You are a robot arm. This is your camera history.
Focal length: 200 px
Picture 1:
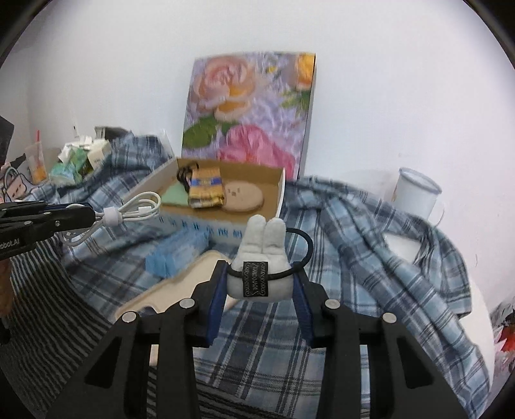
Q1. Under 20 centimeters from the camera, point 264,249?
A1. yes

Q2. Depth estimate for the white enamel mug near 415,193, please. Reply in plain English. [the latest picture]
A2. The white enamel mug near 415,193 sits about 27.4 centimeters away.

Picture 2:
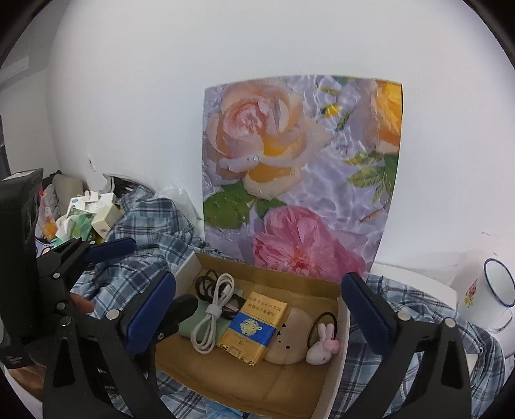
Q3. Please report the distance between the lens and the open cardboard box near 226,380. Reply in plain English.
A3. Depth: 17.1 centimeters.

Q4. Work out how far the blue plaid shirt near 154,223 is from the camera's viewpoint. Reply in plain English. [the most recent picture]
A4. The depth is 38.6 centimeters.

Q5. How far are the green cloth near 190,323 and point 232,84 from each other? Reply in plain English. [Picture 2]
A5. approx 35.7 centimeters

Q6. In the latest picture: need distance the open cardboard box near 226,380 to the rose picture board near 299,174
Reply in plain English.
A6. roughly 27.7 centimeters

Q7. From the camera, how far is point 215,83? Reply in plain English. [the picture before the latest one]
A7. Point 215,83 sits about 38.3 centimeters away.

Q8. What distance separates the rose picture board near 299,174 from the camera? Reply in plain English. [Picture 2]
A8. About 24.9 centimeters.

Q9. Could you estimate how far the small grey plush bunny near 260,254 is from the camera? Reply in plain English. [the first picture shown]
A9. 11.4 centimeters, roughly.

